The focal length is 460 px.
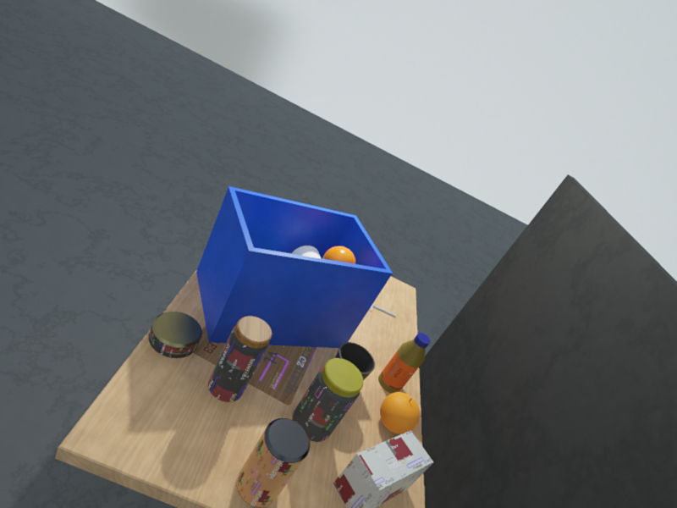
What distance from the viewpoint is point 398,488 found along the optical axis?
0.726m

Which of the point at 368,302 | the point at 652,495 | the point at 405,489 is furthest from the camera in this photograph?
the point at 368,302

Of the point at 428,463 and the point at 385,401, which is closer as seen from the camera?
the point at 428,463

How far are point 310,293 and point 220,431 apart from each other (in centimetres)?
28.1

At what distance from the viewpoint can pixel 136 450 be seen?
25.14 inches

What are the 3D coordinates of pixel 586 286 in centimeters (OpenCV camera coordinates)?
(48.7, 6.4, 90.2)

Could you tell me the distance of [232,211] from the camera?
84.6 centimetres

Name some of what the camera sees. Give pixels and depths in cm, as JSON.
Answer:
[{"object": "can", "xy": [174, 334], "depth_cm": 78.2}, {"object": "box", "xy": [382, 472], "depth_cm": 68.6}, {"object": "jar", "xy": [239, 359], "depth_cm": 70.7}]

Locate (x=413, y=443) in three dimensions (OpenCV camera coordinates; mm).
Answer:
(124, 312, 759)

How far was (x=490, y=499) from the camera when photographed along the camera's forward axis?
2.898ft

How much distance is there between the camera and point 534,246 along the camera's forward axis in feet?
3.813

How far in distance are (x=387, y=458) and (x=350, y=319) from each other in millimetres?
305

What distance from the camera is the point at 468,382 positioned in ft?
3.817

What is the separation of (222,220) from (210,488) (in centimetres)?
46.4

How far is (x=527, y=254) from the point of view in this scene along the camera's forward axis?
117.7cm

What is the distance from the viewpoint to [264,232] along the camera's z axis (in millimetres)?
973

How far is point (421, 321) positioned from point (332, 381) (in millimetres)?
2055

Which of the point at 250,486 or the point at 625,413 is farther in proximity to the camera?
the point at 625,413
